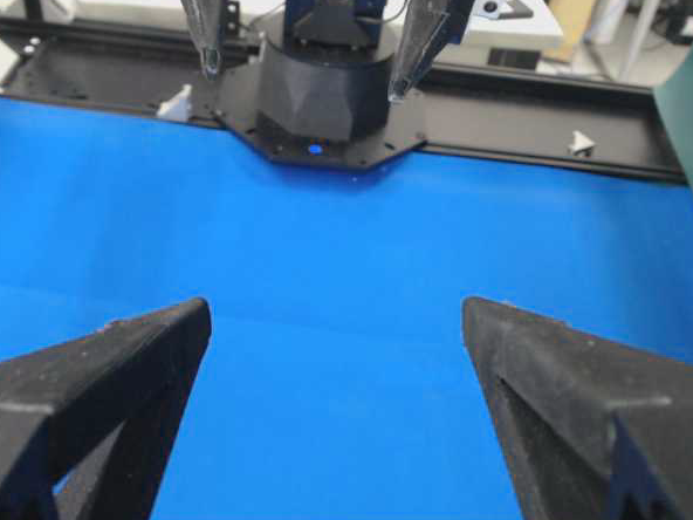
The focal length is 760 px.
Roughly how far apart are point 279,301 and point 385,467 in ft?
0.502

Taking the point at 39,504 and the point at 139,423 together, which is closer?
the point at 39,504

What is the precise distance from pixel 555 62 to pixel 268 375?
2339 mm

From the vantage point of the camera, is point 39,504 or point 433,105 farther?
point 433,105

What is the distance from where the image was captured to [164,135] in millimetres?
692

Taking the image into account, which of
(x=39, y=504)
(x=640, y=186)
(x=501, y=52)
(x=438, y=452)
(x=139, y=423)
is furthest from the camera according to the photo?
(x=501, y=52)

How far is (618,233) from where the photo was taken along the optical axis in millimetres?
670

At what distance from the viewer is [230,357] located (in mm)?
511

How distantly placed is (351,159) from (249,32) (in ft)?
0.853

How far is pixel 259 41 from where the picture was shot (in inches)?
32.59

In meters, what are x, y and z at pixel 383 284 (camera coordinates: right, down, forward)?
(0.028, 0.018, 0.584)

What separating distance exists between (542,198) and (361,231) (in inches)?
7.16

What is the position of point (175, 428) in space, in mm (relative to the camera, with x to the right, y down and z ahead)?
(-31, 31, 137)

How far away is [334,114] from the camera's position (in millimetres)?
680

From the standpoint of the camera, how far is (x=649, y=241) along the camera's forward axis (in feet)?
2.187

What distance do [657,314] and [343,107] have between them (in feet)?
1.032

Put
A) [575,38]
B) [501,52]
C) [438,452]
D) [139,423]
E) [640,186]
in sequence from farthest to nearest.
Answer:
[575,38], [501,52], [640,186], [438,452], [139,423]

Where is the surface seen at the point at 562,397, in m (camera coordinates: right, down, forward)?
(0.029, 0.018, 0.101)

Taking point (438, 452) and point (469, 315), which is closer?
point (469, 315)

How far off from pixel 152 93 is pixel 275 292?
1.027 ft

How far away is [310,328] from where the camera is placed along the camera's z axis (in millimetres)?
540

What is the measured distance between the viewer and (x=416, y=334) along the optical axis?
54.9 cm

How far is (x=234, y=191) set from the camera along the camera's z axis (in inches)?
25.36
